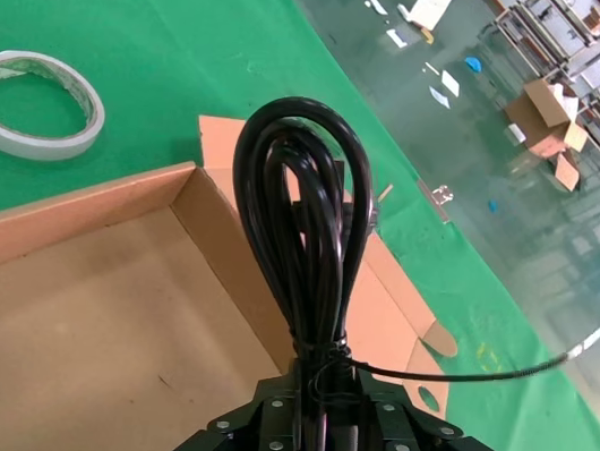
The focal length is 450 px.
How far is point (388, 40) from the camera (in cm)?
314.3
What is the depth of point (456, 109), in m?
3.31
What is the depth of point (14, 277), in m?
0.26
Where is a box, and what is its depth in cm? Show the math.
Pixel: (536, 111)
Endpoints: (520, 95), (564, 148)
Span in the image = sqrt((564 - 520)^2 + (148 - 95)^2) = 69 px
Physical span: about 57.4 cm
Depth = focal length * physical span / span in the image = 450 * 57.4 / 69 = 374.3 cm
